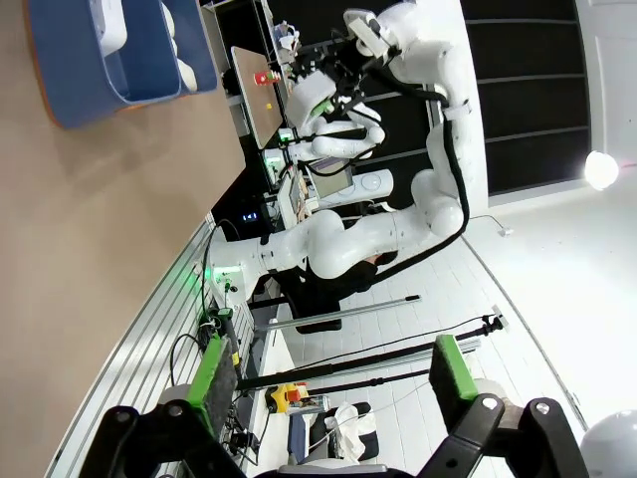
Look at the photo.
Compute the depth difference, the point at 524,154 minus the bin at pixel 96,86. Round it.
12 ft

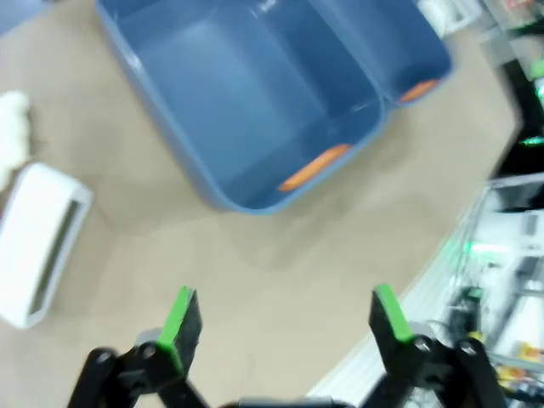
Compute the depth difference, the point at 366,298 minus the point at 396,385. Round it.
1 ft

